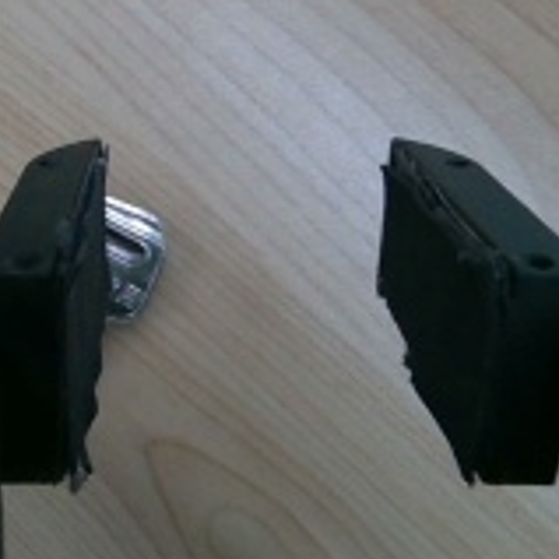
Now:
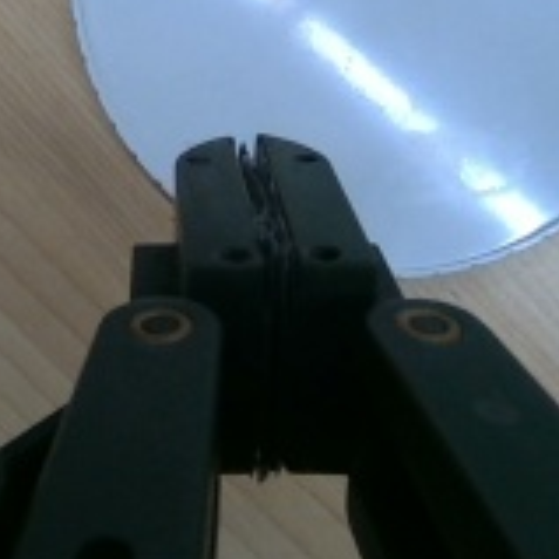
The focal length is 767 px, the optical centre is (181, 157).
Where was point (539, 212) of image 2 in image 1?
out of view
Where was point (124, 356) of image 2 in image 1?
on the gripper
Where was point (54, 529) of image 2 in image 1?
on the gripper
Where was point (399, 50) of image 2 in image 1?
out of view
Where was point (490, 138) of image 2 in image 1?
out of view
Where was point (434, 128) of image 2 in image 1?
out of view
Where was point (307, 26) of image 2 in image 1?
out of view
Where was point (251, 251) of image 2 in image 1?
on the gripper
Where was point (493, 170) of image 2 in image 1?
out of view
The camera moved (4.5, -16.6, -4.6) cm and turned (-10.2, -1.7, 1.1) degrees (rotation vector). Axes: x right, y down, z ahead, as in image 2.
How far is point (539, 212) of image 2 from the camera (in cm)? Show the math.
Same point in image 1: out of view, so can't triangulate
Depth by eye ≈ 20.2 cm
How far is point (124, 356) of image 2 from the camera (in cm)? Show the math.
Same point in image 1: it moves with the camera, so can't triangulate
Depth by eye ≈ 6.8 cm
